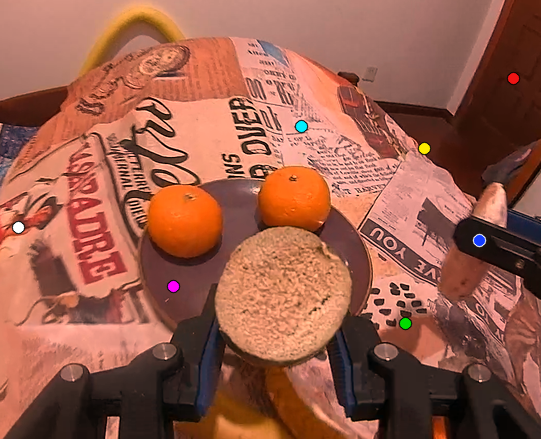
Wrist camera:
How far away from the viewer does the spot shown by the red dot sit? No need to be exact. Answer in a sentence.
The estimated depth of the spot shown by the red dot from the camera is 56 inches.
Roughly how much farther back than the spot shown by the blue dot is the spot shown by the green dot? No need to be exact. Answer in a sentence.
From the camera, the spot shown by the green dot is more distant than the spot shown by the blue dot by 5 inches.
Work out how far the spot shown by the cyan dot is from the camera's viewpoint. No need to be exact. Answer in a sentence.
The spot shown by the cyan dot has a depth from the camera of 19 inches.
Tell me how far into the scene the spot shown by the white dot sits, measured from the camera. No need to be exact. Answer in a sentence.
Looking through the camera, the spot shown by the white dot is about 9 inches away.
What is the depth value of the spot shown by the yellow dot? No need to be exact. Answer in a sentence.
Seen from the camera, the spot shown by the yellow dot lies at a depth of 67 inches.
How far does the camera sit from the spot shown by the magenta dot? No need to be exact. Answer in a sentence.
The distance from the camera to the spot shown by the magenta dot is 9 inches.
